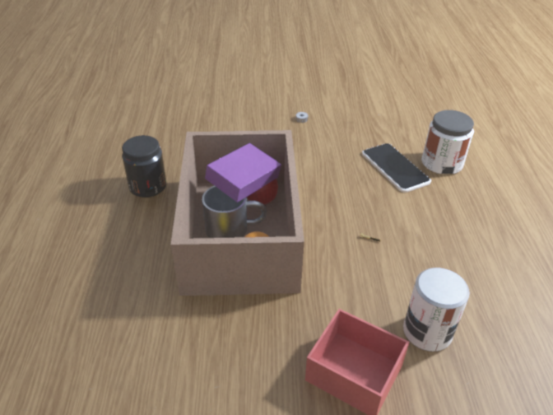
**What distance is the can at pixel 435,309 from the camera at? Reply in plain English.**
Around 0.755 meters.

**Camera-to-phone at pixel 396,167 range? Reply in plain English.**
About 1.144 meters from the camera.

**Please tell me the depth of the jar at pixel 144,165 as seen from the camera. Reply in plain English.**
About 1.016 meters.

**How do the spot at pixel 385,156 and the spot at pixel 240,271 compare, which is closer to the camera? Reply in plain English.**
The spot at pixel 240,271.

